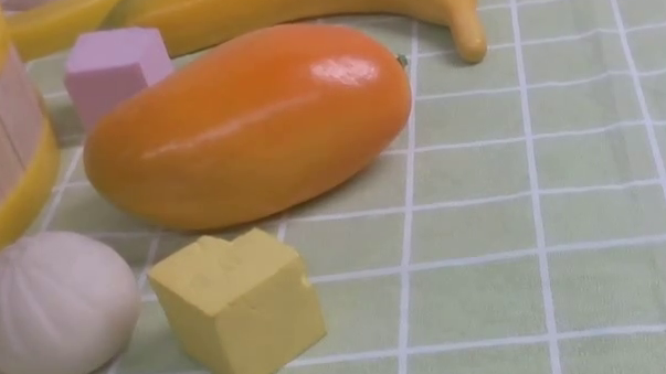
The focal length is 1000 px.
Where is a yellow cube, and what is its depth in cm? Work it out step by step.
Pixel: (232, 287)
Opposite edges: (202, 237), (280, 367)
Span in pixels = √((280 - 202)² + (367 - 237)²) = 152 px
Physical span ≈ 4.7 cm
Distance from the camera = focal length × physical span / span in pixels = 1000 × 4.7 / 152 = 30.9 cm
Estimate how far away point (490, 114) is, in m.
0.41
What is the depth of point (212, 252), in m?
0.31
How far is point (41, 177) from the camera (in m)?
0.40
